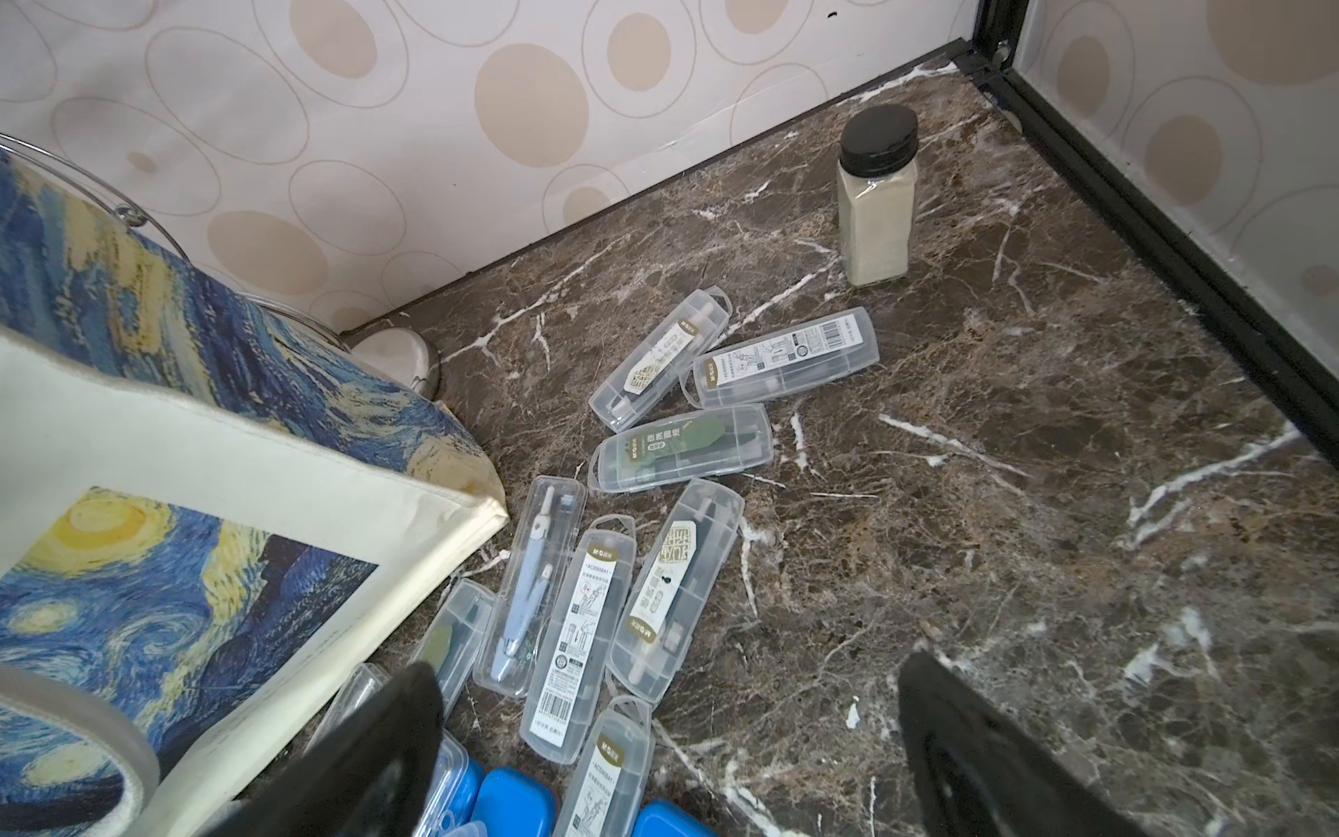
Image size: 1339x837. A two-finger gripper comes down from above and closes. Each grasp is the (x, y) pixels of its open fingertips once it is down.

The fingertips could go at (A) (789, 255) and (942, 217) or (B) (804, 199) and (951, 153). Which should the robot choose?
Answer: B

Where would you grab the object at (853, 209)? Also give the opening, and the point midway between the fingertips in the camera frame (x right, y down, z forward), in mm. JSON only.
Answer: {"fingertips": [[822, 193], [931, 160]], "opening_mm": 64, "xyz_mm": [131, -140, 295]}

